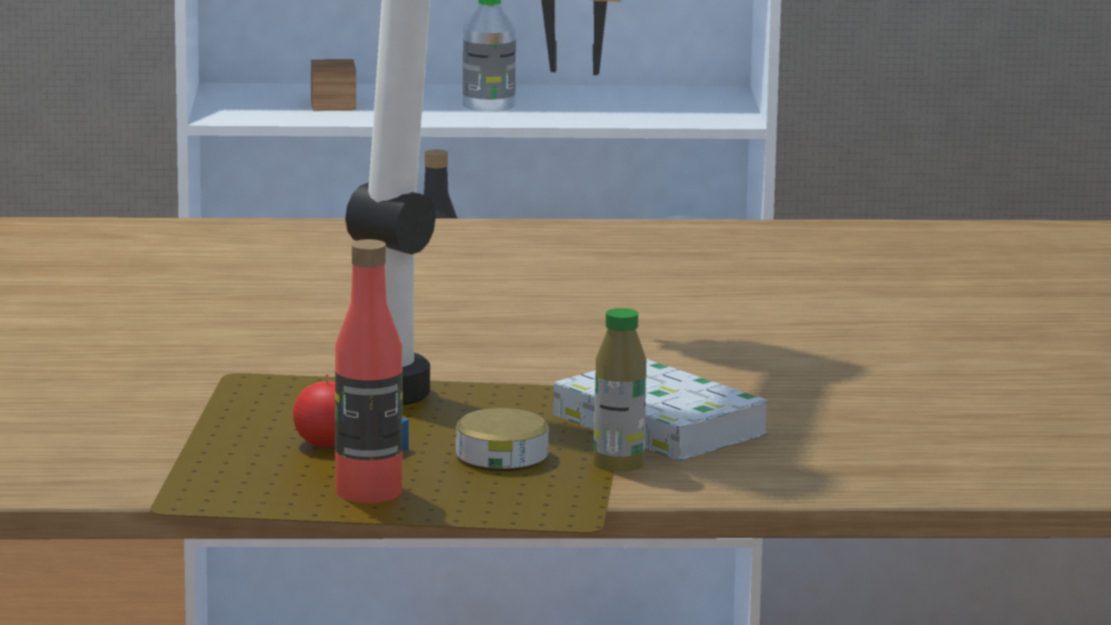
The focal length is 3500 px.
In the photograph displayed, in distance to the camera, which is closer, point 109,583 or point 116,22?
point 109,583

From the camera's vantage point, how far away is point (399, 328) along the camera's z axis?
3.371 metres

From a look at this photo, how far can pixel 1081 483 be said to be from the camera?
126.05 inches

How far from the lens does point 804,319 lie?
12.052 ft

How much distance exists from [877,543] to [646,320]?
1.413 meters

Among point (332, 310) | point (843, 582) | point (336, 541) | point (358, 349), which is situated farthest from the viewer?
point (843, 582)

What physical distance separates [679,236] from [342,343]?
0.943 meters

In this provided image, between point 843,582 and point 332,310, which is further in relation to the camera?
point 843,582

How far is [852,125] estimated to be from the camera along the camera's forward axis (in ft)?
20.651

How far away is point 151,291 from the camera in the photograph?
3734 millimetres

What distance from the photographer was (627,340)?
3.181 meters

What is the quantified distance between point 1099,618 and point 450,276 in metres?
1.597

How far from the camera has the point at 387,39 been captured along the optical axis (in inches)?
130.10

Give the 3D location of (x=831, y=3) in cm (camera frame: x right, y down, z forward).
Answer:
(49.2, -54.9, 622.7)

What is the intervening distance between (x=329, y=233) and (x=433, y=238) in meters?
0.119

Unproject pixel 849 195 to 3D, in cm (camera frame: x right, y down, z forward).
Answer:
(53.2, -21.1, 633.3)

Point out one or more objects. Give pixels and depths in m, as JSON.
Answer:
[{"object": "book", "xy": [674, 411], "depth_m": 3.274}, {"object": "bottle", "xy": [368, 386], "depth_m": 3.089}]

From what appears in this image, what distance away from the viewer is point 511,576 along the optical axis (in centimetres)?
484.3
